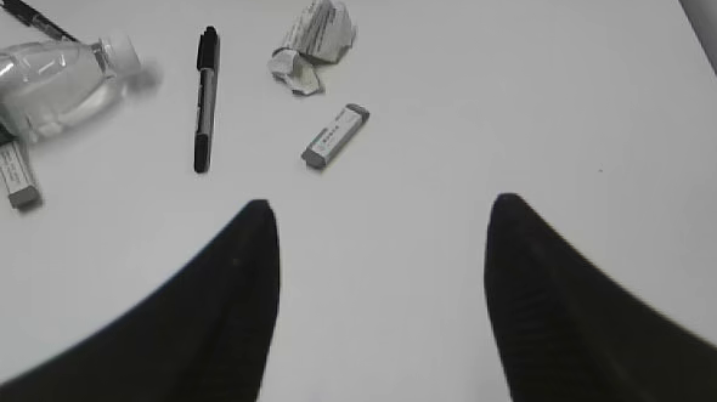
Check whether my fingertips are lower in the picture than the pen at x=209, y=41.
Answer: yes
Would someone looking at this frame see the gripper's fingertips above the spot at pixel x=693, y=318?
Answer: yes
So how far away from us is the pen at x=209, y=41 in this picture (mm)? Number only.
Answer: 473
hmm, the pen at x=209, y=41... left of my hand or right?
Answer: left
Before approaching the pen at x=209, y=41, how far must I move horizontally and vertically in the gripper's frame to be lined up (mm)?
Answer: left 133 / down 66
